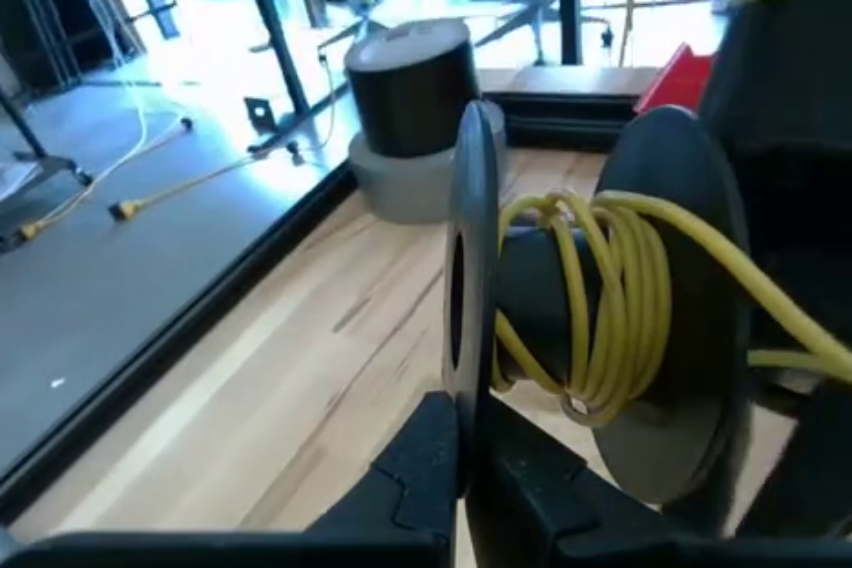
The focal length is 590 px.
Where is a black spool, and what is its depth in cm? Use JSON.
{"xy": [411, 63], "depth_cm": 42.6}
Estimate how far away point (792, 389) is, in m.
0.14
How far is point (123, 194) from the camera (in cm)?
263.9
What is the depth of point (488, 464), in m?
0.08
